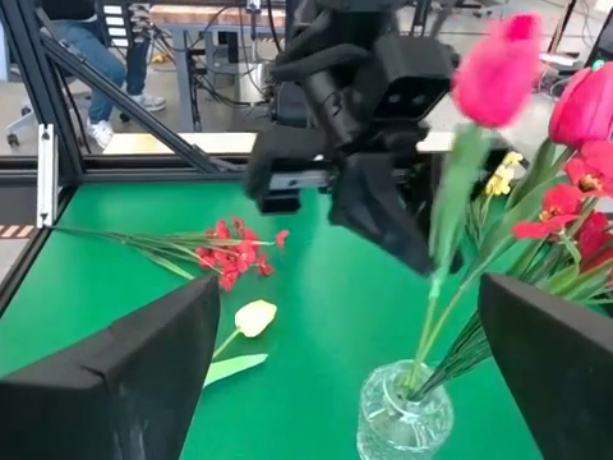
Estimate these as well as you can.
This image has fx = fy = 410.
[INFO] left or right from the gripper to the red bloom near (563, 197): right
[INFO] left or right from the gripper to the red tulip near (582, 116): right
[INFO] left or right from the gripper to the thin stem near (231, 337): left
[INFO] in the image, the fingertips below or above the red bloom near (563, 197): below
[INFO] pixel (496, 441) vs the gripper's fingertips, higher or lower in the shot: lower
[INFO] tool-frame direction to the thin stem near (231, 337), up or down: down
